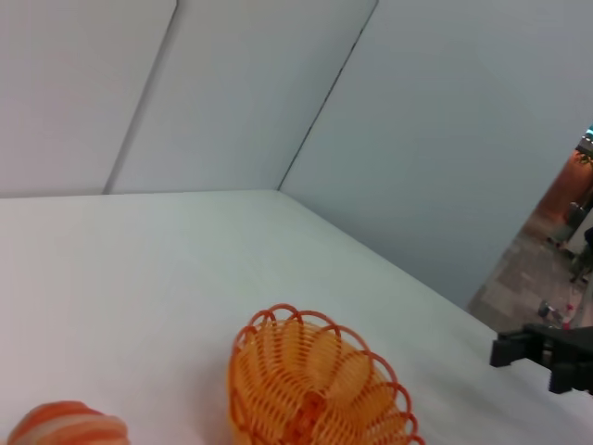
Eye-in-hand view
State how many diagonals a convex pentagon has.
A convex pentagon has five diagonals.

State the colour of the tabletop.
The tabletop is white.

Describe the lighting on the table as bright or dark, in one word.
Bright

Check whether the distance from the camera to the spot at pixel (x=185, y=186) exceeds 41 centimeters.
Yes.

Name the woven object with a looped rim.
It is a basket.

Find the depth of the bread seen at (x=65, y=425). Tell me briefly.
The bread seen at (x=65, y=425) is at a depth of 24.5 centimeters.

